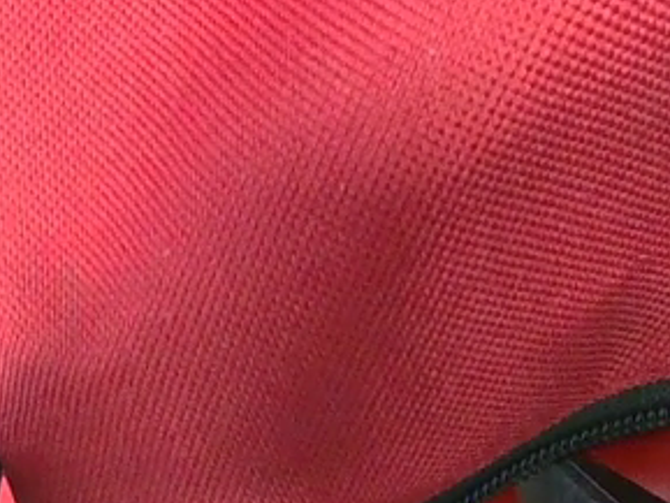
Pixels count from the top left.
Question: Point <413, 455> — depth?
Answer: 12.2 cm

Question: how far away is point <441, 381> from the camera in this shot
Answer: 11.8 cm

Question: Let me check the distance from point <587, 413> to point <504, 341>.
Answer: 1.8 cm

Question: Say the depth of point <504, 341>.
Answer: 11.5 cm

Question: How much distance separates the camera from point <610, 193>?
Answer: 10.7 cm

Question: Which lies at a shorter distance from the camera: point <427, 8> or point <587, 413>?
Answer: point <427, 8>

Question: Give me the depth of point <548, 399>.
Answer: 12.0 cm

